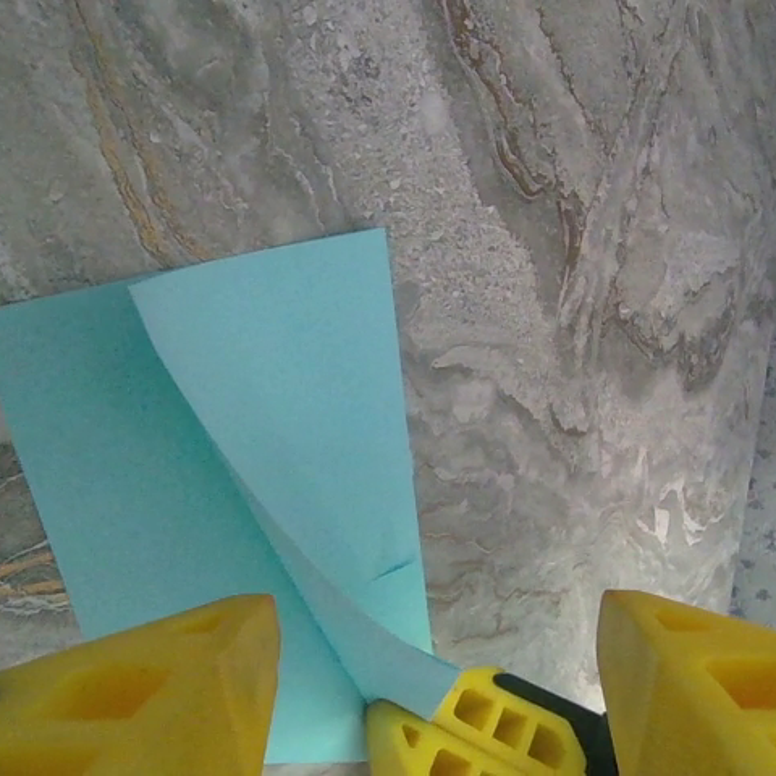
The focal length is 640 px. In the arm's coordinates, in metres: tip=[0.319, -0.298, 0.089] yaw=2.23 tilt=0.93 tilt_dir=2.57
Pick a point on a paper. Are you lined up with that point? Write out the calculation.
Paper: pixel (241, 438)
Spot straight below the gripper: (173, 514)
Error right in the picture ≈ 0.018 m
Error up in the picture ≈ 0.013 m
Picture right, in the arm's axes = (cos(yaw), sin(yaw)) = (cos(2.23), sin(2.23)) = (-0.612, 0.790)
Picture up, in the arm's axes = (-sin(yaw), cos(yaw)) = (-0.790, -0.612)
Move = error right × picture right + error up × picture up = 0.018 × (-0.612, 0.790) + 0.013 × (-0.790, -0.612) = (-0.021, 0.006) m
Target = tip + move = (0.319, -0.298) + (-0.021, 0.006) = (0.298, -0.292) m
Distance to move = √((-0.021)² + 0.006²) = 0.022 m
Lined up (within 0.02 m)? 0.022 ≥ 0.02, so no
